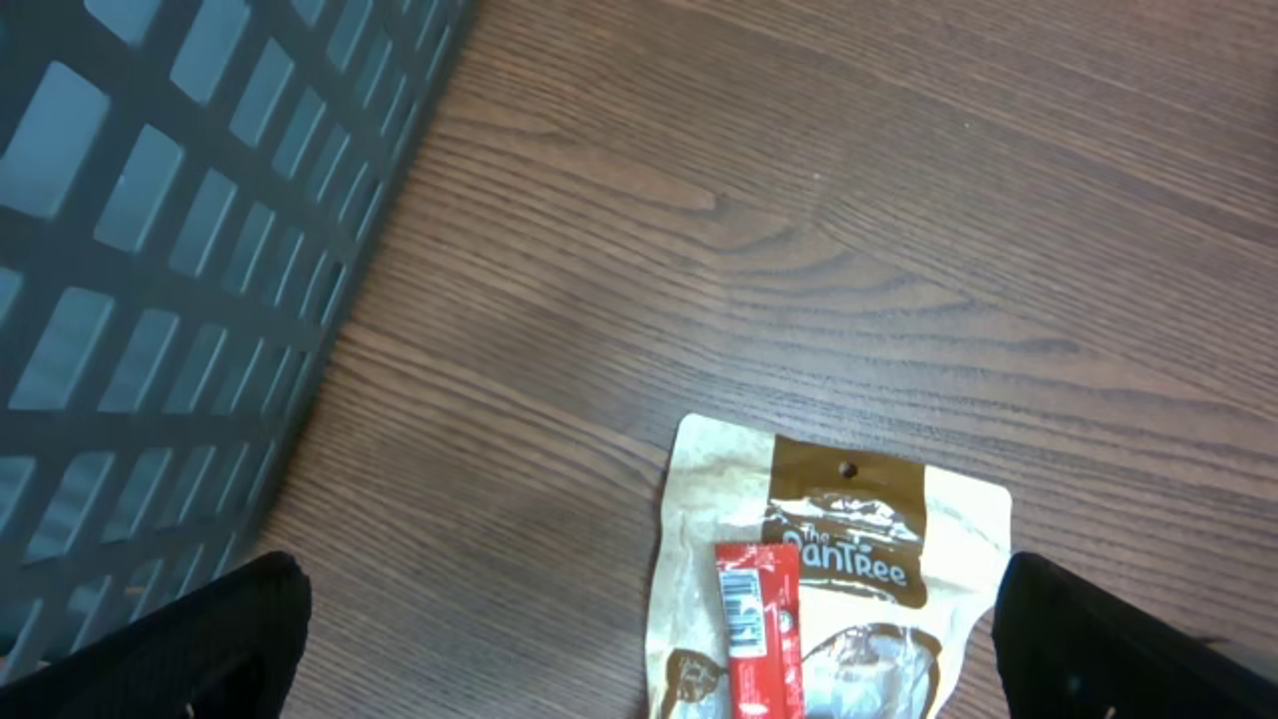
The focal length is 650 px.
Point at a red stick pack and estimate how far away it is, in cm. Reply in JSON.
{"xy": [755, 566], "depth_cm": 26.0}
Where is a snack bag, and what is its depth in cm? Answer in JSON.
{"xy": [899, 528], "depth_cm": 27.7}
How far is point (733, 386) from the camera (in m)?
0.300
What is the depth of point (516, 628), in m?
0.284
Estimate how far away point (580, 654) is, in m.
0.284
